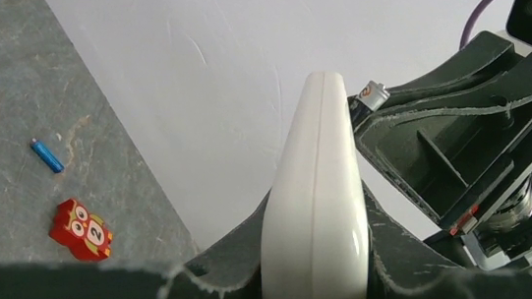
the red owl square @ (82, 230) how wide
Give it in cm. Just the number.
4.9
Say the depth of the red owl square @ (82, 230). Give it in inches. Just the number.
18.0
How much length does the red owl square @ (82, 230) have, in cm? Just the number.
7.5
